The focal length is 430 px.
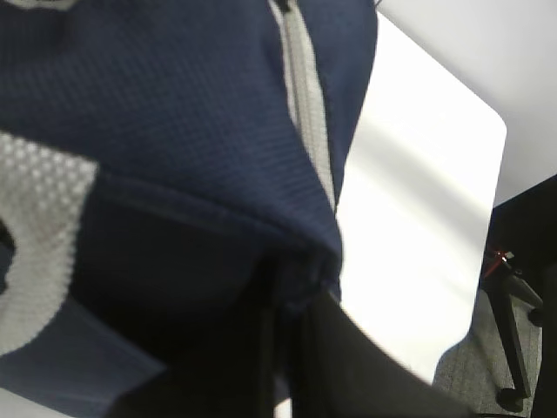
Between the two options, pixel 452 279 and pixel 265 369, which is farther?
pixel 452 279

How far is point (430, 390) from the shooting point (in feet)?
0.204

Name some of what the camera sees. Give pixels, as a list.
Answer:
- stand leg (513, 349)

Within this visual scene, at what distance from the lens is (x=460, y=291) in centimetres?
42.4

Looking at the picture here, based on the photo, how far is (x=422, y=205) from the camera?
1.520ft

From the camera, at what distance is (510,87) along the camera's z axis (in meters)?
0.679

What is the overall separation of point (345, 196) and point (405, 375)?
14.06 inches

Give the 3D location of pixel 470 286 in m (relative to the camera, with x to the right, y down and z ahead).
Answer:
(0.193, 0.093, 0.434)

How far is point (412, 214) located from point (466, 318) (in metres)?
0.111

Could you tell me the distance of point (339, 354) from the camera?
0.240 feet

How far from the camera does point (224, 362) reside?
6.9 cm

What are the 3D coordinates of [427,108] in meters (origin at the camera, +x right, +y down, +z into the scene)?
(0.197, -0.114, 0.569)

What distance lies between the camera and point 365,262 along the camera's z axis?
39.0 centimetres

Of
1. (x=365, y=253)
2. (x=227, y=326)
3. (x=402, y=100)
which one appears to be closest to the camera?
(x=227, y=326)

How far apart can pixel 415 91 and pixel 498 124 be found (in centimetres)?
15.3

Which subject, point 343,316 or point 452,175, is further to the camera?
point 452,175

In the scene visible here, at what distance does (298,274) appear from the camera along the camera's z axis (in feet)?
0.309

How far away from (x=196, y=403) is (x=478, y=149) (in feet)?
1.940
